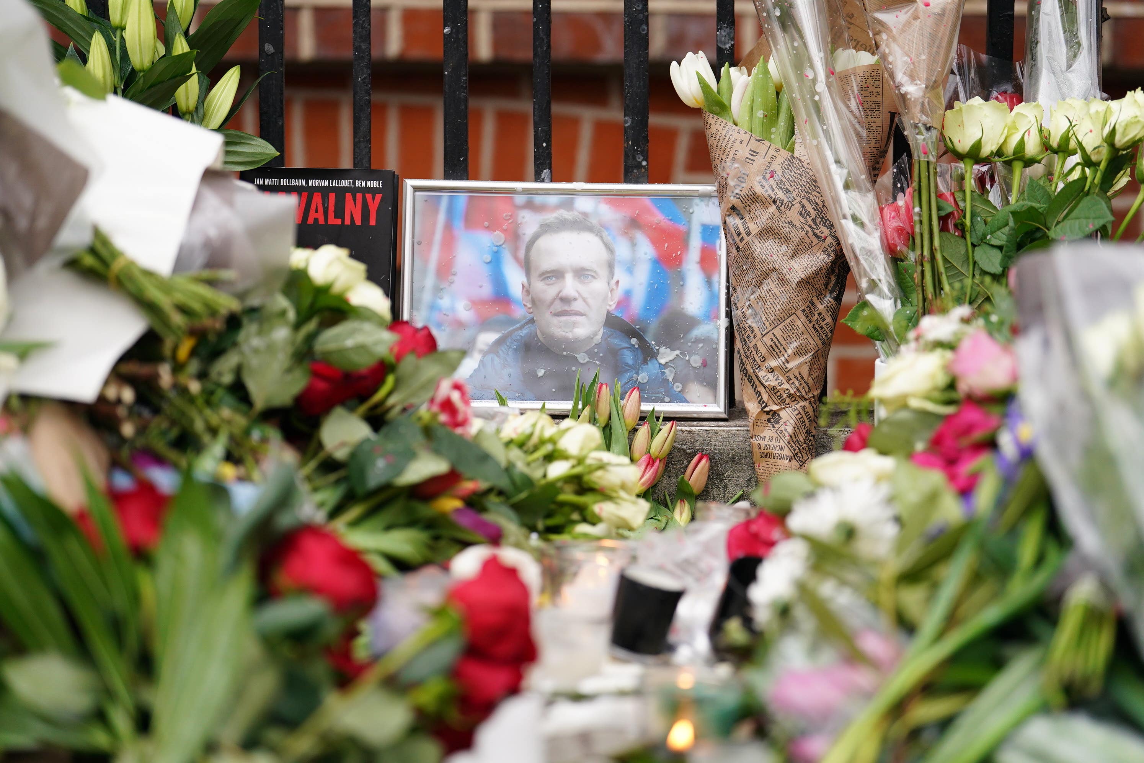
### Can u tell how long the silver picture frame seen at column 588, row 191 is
~0.34m.

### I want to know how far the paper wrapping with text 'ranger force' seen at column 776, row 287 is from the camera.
~1.17m.

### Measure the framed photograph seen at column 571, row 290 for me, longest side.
~0.32m.

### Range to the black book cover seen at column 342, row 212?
~1.28m.

